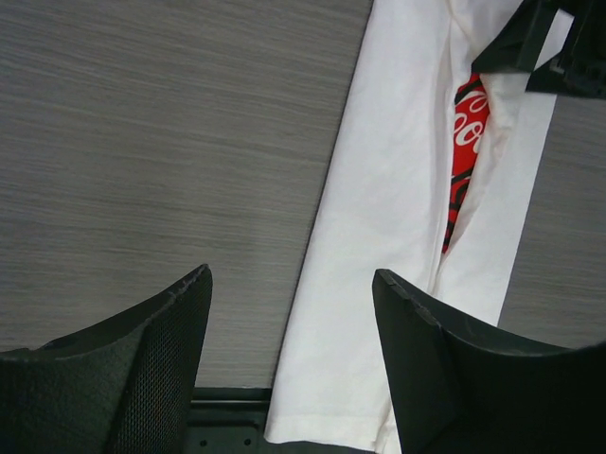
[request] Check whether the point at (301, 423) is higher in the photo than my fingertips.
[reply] No.
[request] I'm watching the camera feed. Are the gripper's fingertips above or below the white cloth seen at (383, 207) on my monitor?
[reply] Below.
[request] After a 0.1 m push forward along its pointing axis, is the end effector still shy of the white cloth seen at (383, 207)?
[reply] Yes.
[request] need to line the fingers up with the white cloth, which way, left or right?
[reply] Right.
